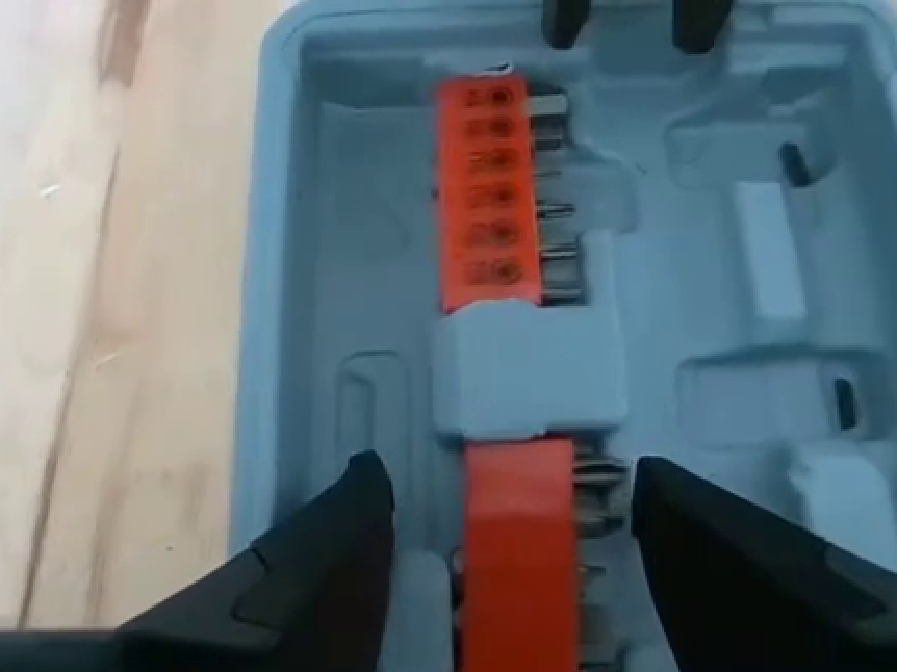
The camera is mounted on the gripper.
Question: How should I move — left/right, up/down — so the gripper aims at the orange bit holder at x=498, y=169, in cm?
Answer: 0.4 left; 4.8 up

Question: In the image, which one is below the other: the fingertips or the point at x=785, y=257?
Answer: the fingertips

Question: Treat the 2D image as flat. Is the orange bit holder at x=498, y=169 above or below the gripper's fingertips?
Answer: above

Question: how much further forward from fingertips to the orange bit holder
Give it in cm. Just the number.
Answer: 2.7

